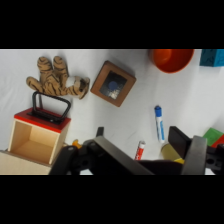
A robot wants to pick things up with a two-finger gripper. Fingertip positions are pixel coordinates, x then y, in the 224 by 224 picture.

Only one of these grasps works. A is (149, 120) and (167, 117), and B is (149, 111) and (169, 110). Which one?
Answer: A

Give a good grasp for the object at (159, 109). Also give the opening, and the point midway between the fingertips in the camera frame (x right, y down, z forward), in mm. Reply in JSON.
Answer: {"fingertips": [[152, 126], [165, 123]], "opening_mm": 40, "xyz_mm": [147, 36, 382]}

